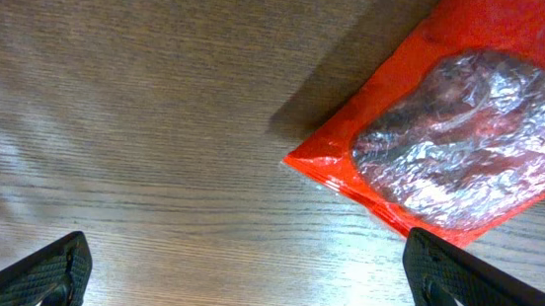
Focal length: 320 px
How far does the red snack bag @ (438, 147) sit from the gripper fingertips in millimeters?
Answer: Approx. 97 mm.
